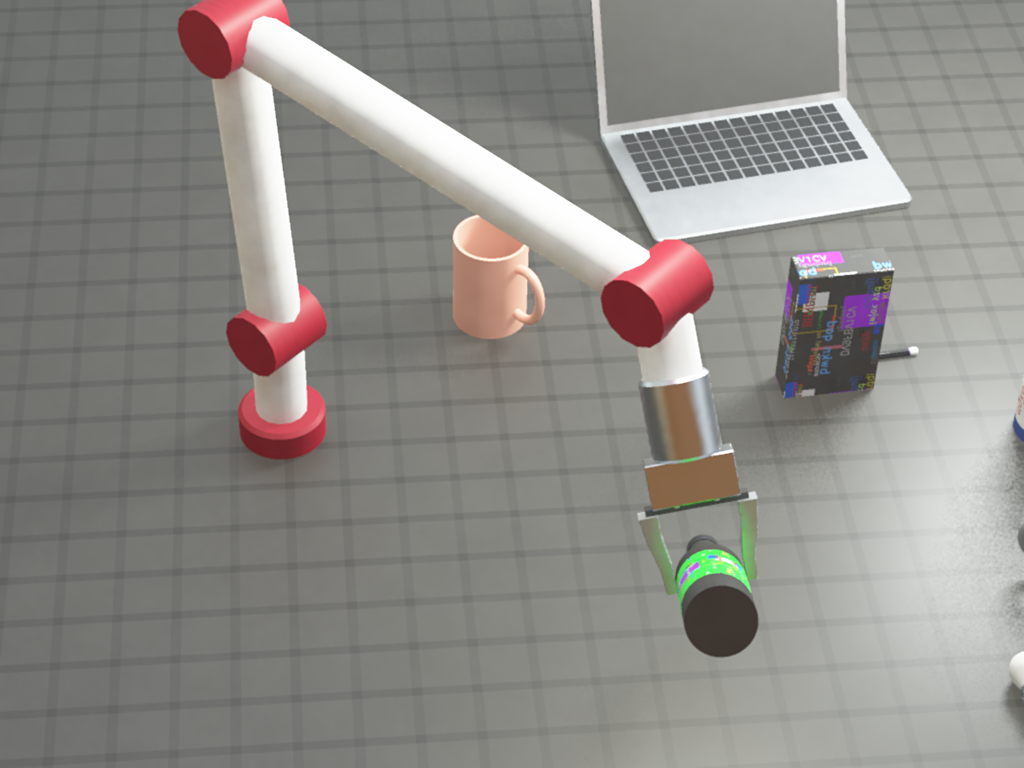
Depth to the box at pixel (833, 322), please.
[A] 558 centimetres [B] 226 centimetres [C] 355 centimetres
[B]

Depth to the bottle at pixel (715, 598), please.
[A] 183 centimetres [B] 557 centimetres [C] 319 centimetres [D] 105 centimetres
[A]

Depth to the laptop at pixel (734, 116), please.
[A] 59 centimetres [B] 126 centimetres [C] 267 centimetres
[C]

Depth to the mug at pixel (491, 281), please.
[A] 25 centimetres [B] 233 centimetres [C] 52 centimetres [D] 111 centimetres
[B]

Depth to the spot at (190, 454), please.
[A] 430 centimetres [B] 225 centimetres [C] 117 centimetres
[B]

